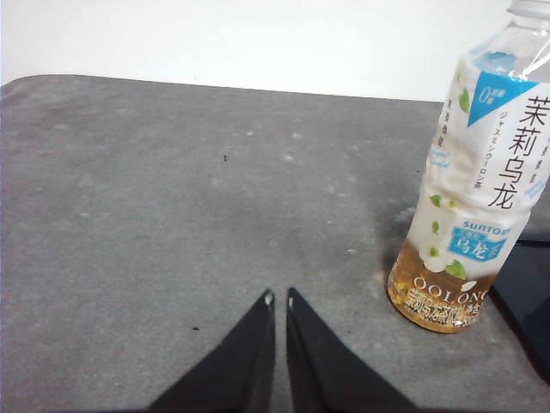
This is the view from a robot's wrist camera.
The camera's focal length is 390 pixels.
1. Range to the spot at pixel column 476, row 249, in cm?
21.6 cm
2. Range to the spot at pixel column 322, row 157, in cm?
48.5 cm
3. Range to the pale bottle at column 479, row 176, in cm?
19.9 cm
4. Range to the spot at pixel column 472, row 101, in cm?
19.5 cm
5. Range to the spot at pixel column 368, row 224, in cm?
37.1 cm
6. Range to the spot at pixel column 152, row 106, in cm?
57.4 cm
